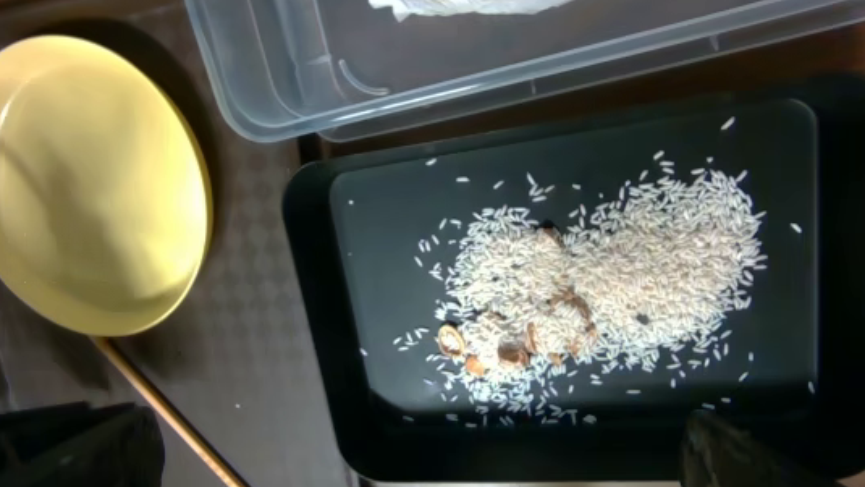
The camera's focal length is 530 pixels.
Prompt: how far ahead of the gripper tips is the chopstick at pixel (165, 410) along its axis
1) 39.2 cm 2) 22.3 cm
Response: 2) 22.3 cm

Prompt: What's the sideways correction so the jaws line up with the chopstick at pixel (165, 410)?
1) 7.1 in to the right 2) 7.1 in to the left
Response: 2) 7.1 in to the left

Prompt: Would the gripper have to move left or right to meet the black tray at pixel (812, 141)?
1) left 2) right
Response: 2) right

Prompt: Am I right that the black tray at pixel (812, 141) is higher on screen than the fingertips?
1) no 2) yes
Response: 2) yes

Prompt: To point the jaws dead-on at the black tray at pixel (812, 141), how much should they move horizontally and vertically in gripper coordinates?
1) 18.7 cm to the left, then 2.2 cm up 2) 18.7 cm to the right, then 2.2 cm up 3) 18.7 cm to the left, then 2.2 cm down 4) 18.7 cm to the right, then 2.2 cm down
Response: 2) 18.7 cm to the right, then 2.2 cm up

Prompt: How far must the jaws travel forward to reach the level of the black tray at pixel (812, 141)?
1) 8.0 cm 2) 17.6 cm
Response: 2) 17.6 cm

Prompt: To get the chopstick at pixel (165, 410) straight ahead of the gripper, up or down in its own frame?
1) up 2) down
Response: 2) down

